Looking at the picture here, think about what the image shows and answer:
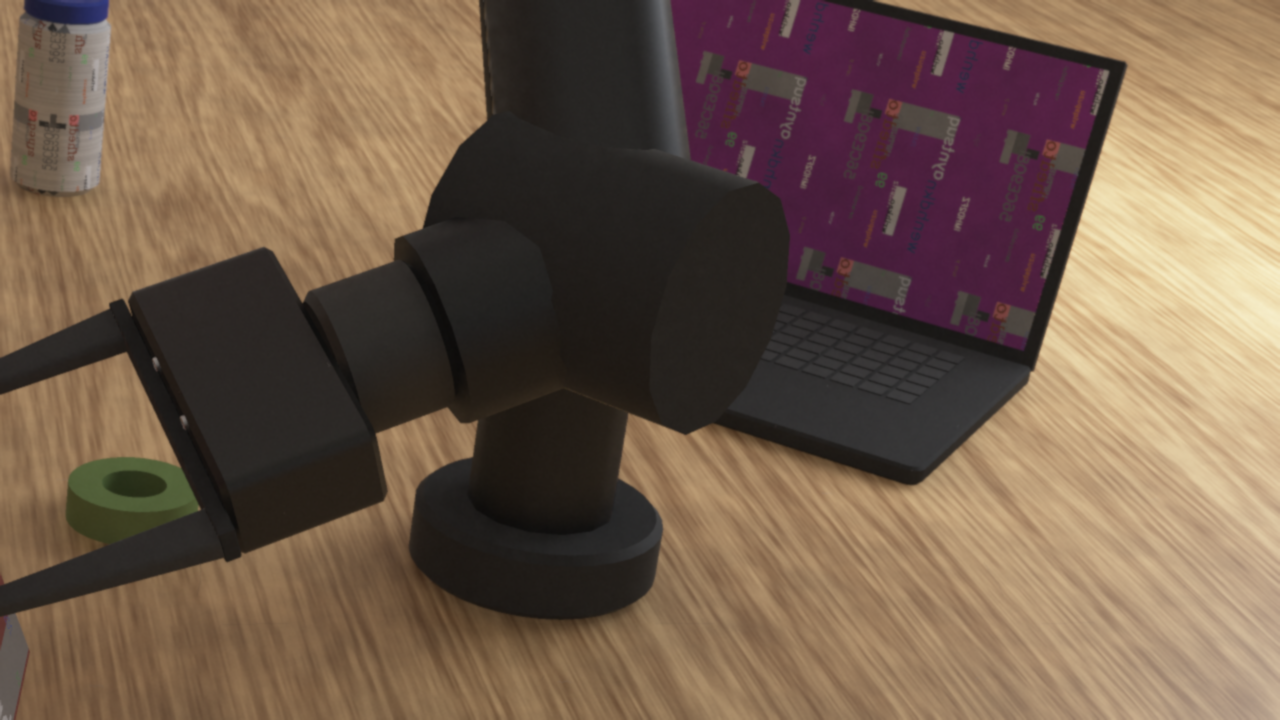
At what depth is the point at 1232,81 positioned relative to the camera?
2.595 meters

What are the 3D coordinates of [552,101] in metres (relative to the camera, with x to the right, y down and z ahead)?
(-0.033, -0.096, 0.893)

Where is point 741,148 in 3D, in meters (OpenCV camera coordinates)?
(0.070, -0.147, 1.668)

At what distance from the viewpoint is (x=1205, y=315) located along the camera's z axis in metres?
1.791

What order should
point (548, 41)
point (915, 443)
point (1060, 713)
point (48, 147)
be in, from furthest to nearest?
point (48, 147), point (915, 443), point (1060, 713), point (548, 41)

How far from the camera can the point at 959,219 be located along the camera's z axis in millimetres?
1610

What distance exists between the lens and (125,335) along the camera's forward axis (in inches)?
34.70

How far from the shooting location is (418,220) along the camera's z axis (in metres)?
1.719

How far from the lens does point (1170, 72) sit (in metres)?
2.590

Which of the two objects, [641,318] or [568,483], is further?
[568,483]

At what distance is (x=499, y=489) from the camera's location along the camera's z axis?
1.175 meters

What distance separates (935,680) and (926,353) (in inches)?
17.31

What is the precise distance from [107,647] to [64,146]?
634mm

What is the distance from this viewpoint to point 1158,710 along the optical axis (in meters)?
1.176

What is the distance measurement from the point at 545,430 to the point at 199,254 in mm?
502

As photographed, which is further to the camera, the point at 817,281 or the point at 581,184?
the point at 817,281

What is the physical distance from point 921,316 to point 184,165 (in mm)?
553
